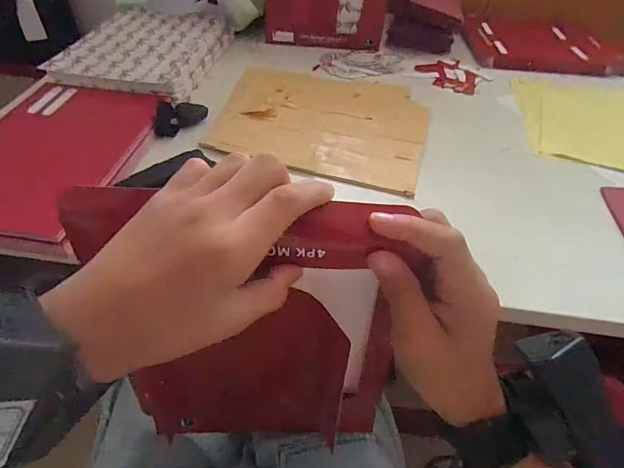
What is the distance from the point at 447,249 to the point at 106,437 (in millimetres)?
360

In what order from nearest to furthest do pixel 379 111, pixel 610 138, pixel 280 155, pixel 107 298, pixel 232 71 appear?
pixel 107 298
pixel 280 155
pixel 379 111
pixel 232 71
pixel 610 138

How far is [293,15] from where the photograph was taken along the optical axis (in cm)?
66.6

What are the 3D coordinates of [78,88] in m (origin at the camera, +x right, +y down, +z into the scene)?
(-0.310, -0.193, 0.517)

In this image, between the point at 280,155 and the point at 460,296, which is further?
the point at 280,155

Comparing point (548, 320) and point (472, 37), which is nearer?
point (548, 320)

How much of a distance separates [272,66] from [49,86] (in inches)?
12.51

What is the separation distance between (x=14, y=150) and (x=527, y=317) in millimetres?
566

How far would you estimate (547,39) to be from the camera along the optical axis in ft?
2.560

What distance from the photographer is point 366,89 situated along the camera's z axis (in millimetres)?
589

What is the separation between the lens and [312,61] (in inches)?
25.85

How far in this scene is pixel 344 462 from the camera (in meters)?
0.355

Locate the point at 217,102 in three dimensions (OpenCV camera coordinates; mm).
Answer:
(-131, -182, 544)

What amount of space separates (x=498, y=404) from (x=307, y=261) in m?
0.129

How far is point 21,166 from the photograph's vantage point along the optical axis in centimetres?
44.6

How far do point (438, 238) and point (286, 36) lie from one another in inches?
24.28

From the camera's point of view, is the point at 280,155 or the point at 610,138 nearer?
the point at 280,155

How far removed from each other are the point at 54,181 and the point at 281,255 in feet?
1.319

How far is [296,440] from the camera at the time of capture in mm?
358

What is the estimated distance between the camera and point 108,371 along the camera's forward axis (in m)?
0.159

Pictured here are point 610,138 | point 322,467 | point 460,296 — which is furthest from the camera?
point 610,138

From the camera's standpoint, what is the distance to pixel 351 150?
18.77 inches

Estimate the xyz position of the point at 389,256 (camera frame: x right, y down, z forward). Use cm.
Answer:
(3.9, 1.1, 20.5)
